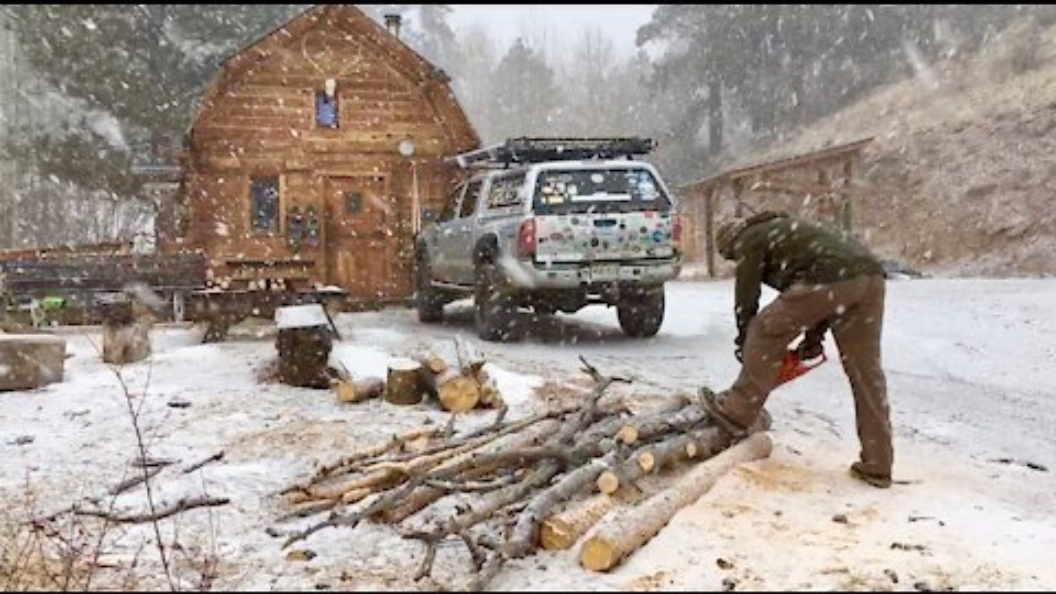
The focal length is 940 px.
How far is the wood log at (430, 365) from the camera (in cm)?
776.2
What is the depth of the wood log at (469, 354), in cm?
794.7
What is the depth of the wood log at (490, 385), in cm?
752.7
